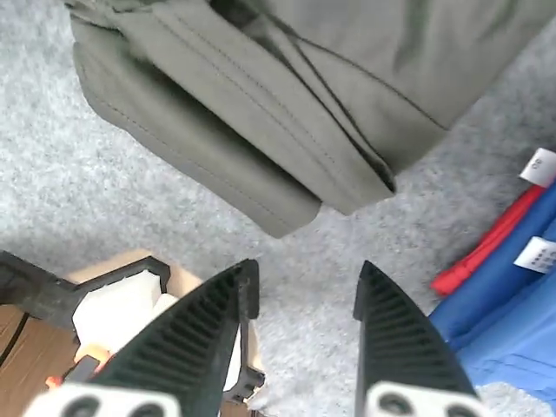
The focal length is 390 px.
Prompt: Tell me if the spot at pixel <441, 97> is nearer to the camera than 3 inches.
Response: No

Prompt: Tell me if the spot at pixel <396, 229> is nearer to the camera than 3.2 inches.
Response: No

Prompt: Tell me if the blue shirt at <508, 304> is nearer to the camera than 9 inches.
Response: Yes

Prompt: Tell me if the spot at pixel <520, 30> is nearer to the camera than 3 inches.
Response: No

Prompt: Tell me if the spot at pixel <134, 380> is nearer to the camera than 2 inches.
Response: No

Prompt: Tell me if the spot at pixel <498, 318> is nearer to the camera than 10 inches.
Response: Yes

Prompt: Would you say the spot at pixel <307, 156> lies more than 3.3 inches from where the camera is?
Response: Yes

